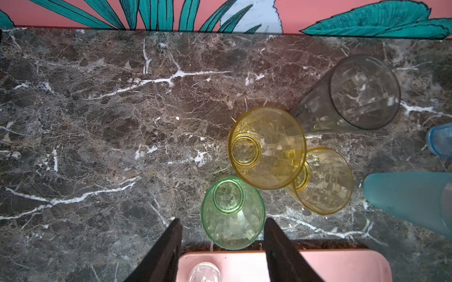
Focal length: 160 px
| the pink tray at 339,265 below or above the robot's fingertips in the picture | Below. |
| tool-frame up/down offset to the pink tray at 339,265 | 23.5 centimetres down. |
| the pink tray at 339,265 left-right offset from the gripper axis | 21.5 centimetres to the right. |
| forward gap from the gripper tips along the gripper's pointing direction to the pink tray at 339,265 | 9.3 centimetres. |
